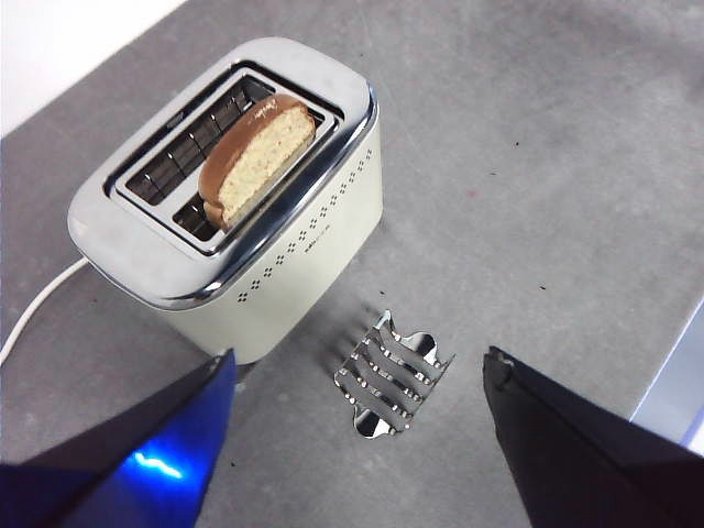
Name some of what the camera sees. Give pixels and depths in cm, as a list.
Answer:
- rack [391,374]: 48.7 cm
- toaster [297,248]: 39.9 cm

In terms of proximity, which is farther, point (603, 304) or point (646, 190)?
point (646, 190)

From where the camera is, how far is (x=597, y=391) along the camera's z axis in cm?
46.8

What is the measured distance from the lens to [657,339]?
0.484 metres

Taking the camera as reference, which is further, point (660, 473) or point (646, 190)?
point (646, 190)

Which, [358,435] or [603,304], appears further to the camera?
[603,304]

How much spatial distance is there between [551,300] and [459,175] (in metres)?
0.180

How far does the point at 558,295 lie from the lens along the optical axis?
1.681ft

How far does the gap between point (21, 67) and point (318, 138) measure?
0.487 metres

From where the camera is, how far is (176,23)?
737 mm

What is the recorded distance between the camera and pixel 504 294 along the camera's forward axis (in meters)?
0.517

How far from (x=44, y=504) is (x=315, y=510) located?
420mm

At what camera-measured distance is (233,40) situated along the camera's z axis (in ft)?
2.340

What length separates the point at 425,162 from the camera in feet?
1.971

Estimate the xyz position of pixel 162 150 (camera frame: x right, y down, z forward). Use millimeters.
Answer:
(-159, -92, 403)

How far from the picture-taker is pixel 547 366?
481 millimetres

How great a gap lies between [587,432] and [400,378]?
0.405 m

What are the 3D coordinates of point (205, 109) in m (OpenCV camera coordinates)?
(-0.130, -0.130, 0.419)
